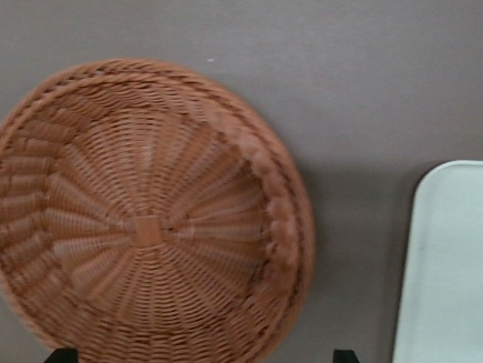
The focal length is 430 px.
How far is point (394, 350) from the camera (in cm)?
40.5
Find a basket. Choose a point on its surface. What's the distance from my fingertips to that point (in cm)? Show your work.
Where the fingertips would meet: at (209, 354), depth ≈ 16.3 cm
Basket: at (147, 230), depth ≈ 39.8 cm
Forward = object depth − fingertip depth = 39.8 − 16.3 = 23.5 cm
Right of the fingertips ≈ -7.4 cm
Down from the fingertips ≈ -4.0 cm
Straight-line distance = √(forward² + right² + down²) = √(23.5² + (-7.4)² + (-4.0)²) = 25.0 cm
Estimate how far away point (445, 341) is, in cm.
39.6
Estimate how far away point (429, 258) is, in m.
0.378
